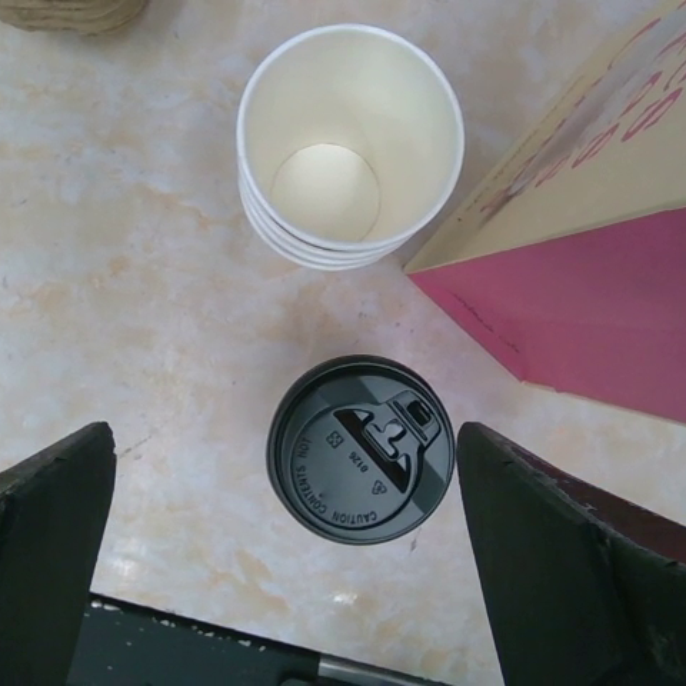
> is the lid on the gripper's right side
(Y/N)
Y.
> Would you say the cup near (349, 135) is left or right of the gripper?
right
> How far forward, along the gripper's axis, is the cup near (349, 135) from the tips of the jaws (m)?
0.22
> How deep is the lid relative to the fingertips, in the gripper's pointing direction (m)?
0.08
